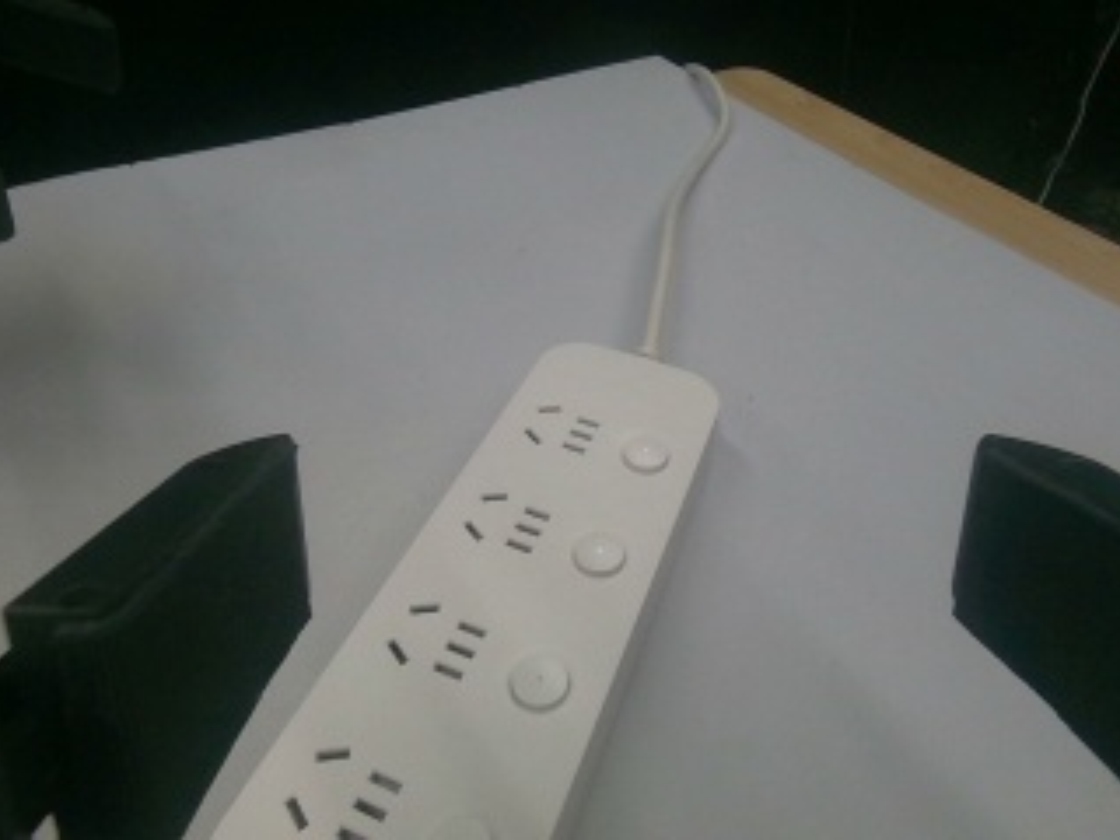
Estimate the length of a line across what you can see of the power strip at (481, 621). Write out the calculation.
Actual size ≈ 7.0 cm
Edge pixels: (400, 566), (611, 711)
Size in pixels = √((611 - 400)² + (711 - 566)²) = 256 px
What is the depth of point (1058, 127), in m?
1.588
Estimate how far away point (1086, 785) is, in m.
0.207
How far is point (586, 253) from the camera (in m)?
0.390
